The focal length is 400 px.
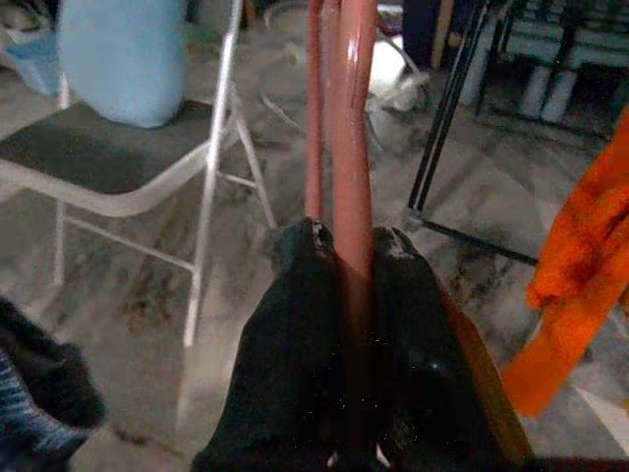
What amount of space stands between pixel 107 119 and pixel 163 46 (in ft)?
0.737

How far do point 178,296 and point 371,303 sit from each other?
37.42 inches

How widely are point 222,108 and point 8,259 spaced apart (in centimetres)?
76.1

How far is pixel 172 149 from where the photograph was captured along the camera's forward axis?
736 mm

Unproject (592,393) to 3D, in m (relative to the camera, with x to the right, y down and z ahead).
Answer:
(0.555, 0.324, 0.792)

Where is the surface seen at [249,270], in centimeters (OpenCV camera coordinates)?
(-16.7, 9.9, 100.9)

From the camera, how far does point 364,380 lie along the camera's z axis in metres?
0.068

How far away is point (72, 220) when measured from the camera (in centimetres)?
95.9

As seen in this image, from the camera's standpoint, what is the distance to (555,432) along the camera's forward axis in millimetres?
738

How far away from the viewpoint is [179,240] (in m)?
1.076

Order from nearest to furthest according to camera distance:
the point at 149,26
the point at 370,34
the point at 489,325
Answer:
1. the point at 370,34
2. the point at 149,26
3. the point at 489,325

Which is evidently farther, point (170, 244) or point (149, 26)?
point (170, 244)

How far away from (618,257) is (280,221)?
825mm

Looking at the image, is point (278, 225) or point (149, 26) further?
point (278, 225)

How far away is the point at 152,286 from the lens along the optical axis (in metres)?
0.969

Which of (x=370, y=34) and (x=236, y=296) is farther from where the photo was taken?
(x=236, y=296)

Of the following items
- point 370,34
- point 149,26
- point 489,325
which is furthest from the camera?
point 489,325

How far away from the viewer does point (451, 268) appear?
3.313 ft

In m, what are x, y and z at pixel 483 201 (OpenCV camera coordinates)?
(0.509, -0.093, 1.200)

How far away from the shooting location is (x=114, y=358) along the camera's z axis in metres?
0.843

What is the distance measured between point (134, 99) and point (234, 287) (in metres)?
0.475

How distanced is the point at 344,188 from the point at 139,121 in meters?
0.752

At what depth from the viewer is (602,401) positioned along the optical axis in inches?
30.76
